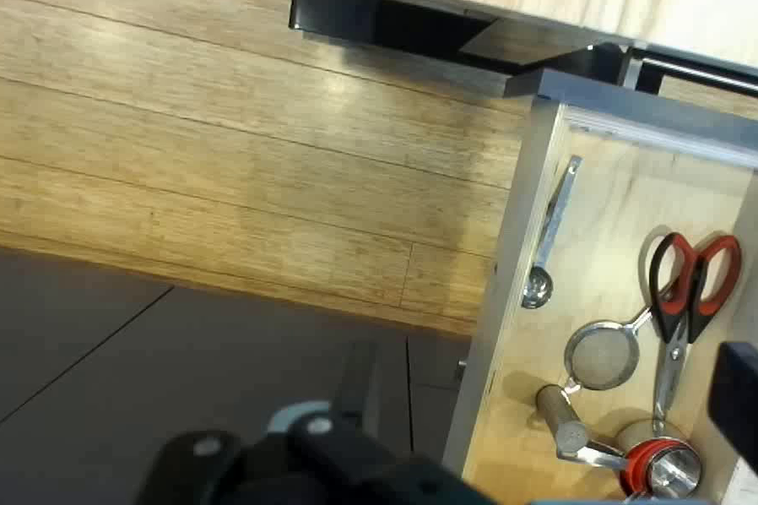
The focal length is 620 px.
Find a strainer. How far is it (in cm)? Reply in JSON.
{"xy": [601, 355], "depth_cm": 63.1}
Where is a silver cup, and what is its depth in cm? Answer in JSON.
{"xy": [675, 472], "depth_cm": 61.5}
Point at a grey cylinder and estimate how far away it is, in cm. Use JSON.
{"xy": [561, 420], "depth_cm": 57.6}
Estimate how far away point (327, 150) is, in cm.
117.1
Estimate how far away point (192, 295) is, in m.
1.11
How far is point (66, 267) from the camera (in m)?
1.11
